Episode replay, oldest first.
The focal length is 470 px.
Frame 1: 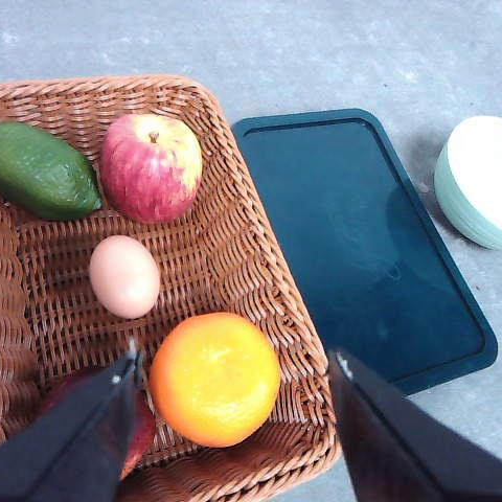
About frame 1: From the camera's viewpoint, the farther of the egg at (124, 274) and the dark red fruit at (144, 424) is the egg.
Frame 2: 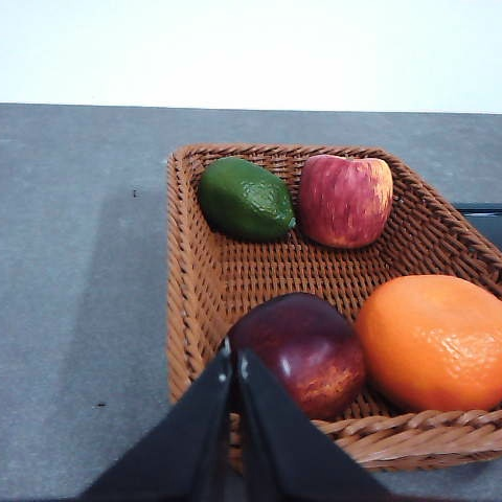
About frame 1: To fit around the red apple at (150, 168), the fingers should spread 6.9 cm.
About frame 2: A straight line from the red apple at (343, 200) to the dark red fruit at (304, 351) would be 16.2 cm long.
